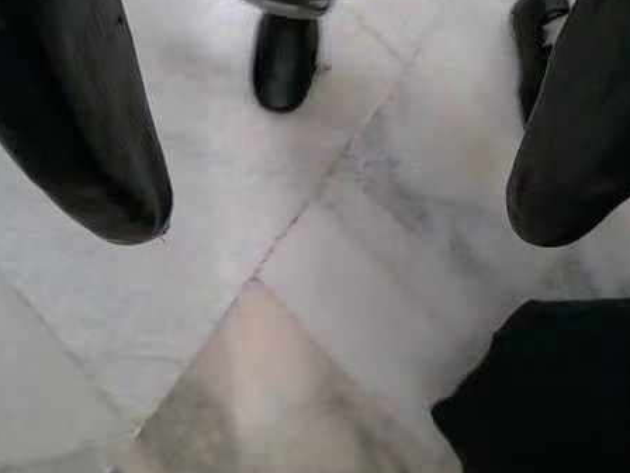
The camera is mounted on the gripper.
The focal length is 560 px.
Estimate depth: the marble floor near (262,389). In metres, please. 0.635
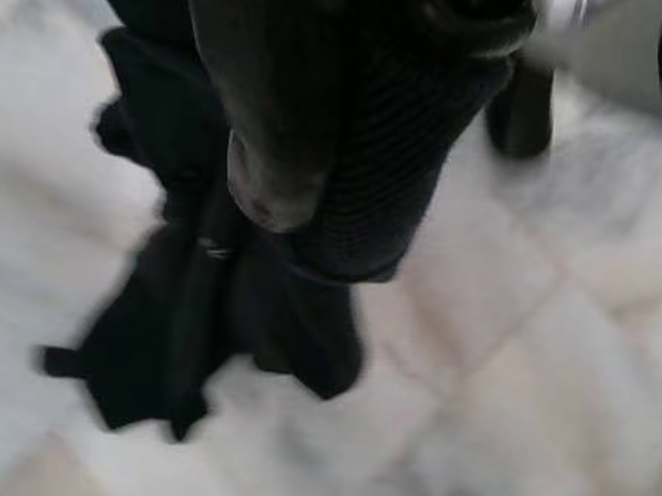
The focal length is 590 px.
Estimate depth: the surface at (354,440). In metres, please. 0.627
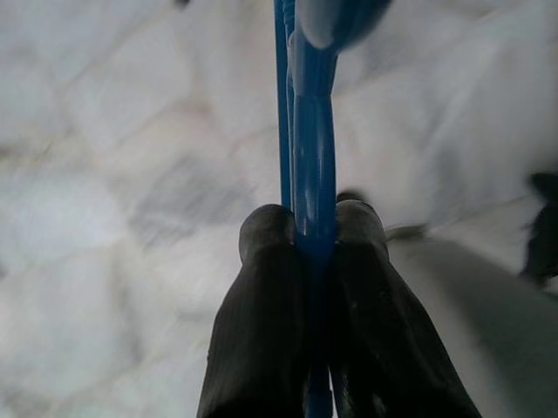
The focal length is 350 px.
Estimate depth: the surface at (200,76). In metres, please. 0.594
